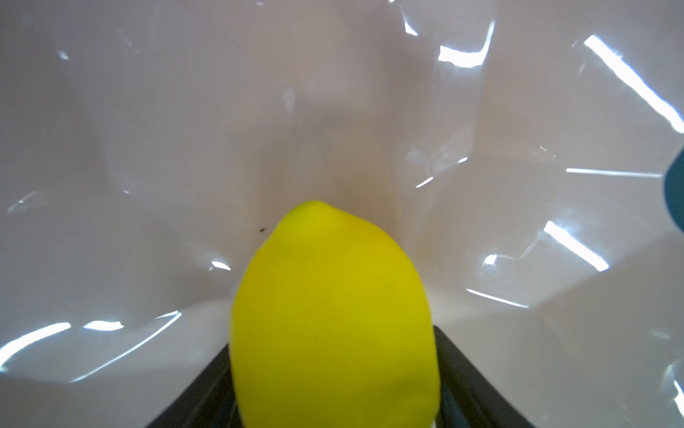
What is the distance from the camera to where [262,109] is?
0.076 meters

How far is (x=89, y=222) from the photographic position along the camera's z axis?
76 millimetres

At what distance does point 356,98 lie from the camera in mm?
76

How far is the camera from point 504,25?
67 mm

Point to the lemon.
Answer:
(333, 315)

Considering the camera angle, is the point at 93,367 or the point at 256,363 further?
the point at 93,367

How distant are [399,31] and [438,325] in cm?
10.6

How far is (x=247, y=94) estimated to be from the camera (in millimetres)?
75

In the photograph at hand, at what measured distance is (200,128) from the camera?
76 millimetres

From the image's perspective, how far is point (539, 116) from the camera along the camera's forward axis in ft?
0.236

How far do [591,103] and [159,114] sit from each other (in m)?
0.128

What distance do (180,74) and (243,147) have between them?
1.02 inches

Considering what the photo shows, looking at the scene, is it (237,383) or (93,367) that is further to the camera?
(93,367)

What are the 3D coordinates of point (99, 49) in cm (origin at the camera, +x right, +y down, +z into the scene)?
(-6.9, -4.2, 6.8)

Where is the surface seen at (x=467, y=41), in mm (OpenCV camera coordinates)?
(37, -45, 69)

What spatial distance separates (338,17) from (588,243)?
104 mm

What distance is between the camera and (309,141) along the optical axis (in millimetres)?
80
